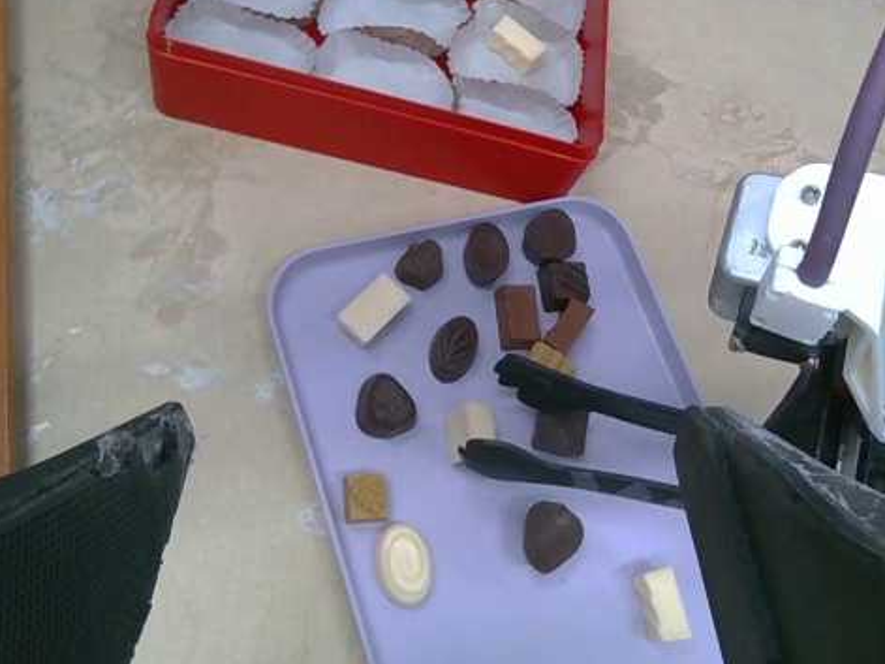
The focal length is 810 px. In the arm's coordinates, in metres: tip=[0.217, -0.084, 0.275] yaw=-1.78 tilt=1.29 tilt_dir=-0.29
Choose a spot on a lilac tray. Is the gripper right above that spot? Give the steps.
Lilac tray: pixel (523, 653)
Going straight down, the gripper lands at: (317, 578)
Offset right in the picture ≈ 0.101 m
Offset up in the picture ≈ -0.032 m
Picture right, in the arm's axes = (cos(yaw), sin(yaw)) = (cos(-1.78), sin(-1.78)) = (-0.208, -0.978)
Picture up, in the arm's axes = (-sin(yaw), cos(yaw)) = (0.978, -0.208)
Move = offset right · picture right + offset up · picture up = 0.101 · (-0.208, -0.978) + (-0.032) · (0.978, -0.208) = (-0.052, -0.092) m
New position = tip + move = (0.217, -0.084) + (-0.052, -0.092) = (0.165, -0.176) m
Distance to move = √((-0.052)² + (-0.092)²) = 0.106 m
Lined up (within 0.02 m)? 0.106 ≥ 0.02, so no
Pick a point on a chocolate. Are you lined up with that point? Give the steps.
Chocolate: pixel (384, 409)
Going straight down, the gripper lands at: (317, 578)
Offset right in the picture ≈ 0.023 m
Offset up in the picture ≈ 0.079 m
Picture right, in the arm's axes = (cos(yaw), sin(yaw)) = (cos(-1.78), sin(-1.78)) = (-0.208, -0.978)
Picture up, in the arm's axes = (-sin(yaw), cos(yaw)) = (0.978, -0.208)
Move = offset right · picture right + offset up · picture up = 0.023 · (-0.208, -0.978) + 0.079 · (0.978, -0.208) = (0.072, -0.039) m
New position = tip + move = (0.217, -0.084) + (0.072, -0.039) = (0.289, -0.123) m
Distance to move = √(0.072² + (-0.039)²) = 0.082 m
Lined up (within 0.02 m)? 0.082 ≥ 0.02, so no
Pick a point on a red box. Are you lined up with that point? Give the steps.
Red box: pixel (301, 110)
Going straight down, the gripper lands at: (317, 578)
Offset right in the picture ≈ -0.035 m
Offset up in the picture ≈ 0.232 m
Picture right, in the arm's axes = (cos(yaw), sin(yaw)) = (cos(-1.78), sin(-1.78)) = (-0.208, -0.978)
Picture up, in the arm's axes = (-sin(yaw), cos(yaw)) = (0.978, -0.208)
Move = offset right · picture right + offset up · picture up = -0.035 · (-0.208, -0.978) + 0.232 · (0.978, -0.208) = (0.234, -0.014) m
New position = tip + move = (0.217, -0.084) + (0.234, -0.014) = (0.451, -0.098) m
Distance to move = √(0.234² + (-0.014)²) = 0.234 m
Lined up (within 0.02 m)? 0.234 ≥ 0.02, so no
